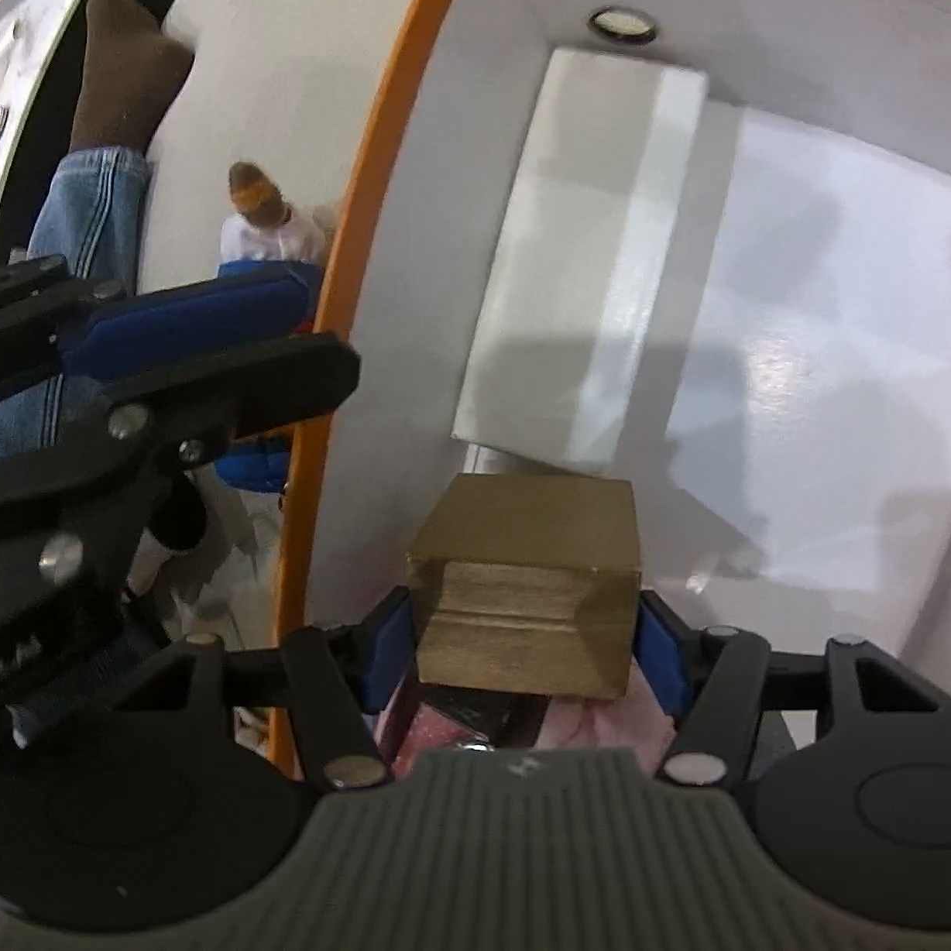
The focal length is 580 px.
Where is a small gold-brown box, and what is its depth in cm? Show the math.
Pixel: (521, 568)
Endpoints: (408, 573), (638, 591)
Apparent size = √((638 − 408)² + (591 − 573)²) = 231 px
Real size ≈ 4.9 cm
Depth = focal length × real size / apparent size = 580 × 4.9 / 231 = 12.3 cm
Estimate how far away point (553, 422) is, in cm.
21.4
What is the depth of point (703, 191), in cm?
19.1
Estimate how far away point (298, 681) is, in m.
0.074
